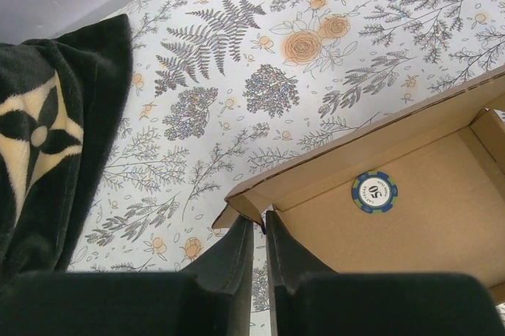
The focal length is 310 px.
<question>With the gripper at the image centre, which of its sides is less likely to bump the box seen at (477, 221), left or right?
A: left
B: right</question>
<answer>A</answer>
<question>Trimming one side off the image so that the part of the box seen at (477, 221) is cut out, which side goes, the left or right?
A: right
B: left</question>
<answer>A</answer>
